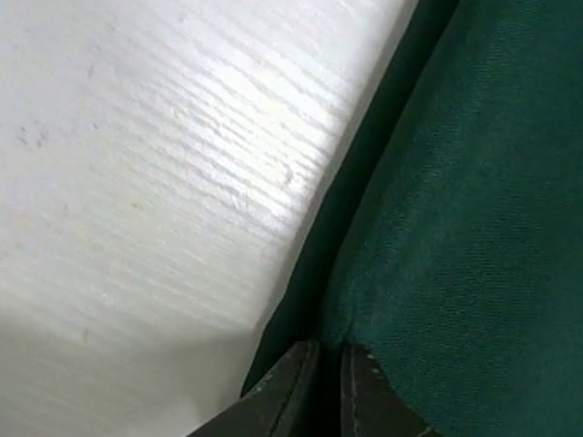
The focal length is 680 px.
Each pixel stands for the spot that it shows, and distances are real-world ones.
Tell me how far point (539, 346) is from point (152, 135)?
0.362ft

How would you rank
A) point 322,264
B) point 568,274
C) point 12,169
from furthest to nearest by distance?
point 568,274, point 322,264, point 12,169

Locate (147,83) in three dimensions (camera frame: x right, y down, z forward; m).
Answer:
(-0.028, -0.026, 0.140)

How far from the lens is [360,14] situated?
0.156 meters

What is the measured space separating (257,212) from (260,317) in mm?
23

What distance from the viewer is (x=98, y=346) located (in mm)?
139

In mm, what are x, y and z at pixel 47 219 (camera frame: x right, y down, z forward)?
(-46, 1, 135)

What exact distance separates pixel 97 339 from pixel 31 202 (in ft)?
0.097

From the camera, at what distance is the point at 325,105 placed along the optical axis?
6.08 inches

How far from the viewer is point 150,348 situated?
0.143 m

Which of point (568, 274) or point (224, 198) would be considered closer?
point (224, 198)

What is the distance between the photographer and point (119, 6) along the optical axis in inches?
5.41

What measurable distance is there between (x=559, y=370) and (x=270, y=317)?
8.3cm

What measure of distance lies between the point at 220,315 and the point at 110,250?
27 mm

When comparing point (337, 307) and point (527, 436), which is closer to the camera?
point (337, 307)

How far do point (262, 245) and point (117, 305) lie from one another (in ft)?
0.108

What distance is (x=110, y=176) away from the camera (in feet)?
0.454

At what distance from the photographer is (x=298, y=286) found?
0.152m

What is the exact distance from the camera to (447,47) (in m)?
0.157

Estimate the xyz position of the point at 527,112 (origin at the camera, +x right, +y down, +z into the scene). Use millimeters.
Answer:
(58, -26, 163)

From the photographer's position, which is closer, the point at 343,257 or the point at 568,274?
the point at 343,257

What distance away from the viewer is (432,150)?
154 millimetres

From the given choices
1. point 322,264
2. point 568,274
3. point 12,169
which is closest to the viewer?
point 12,169
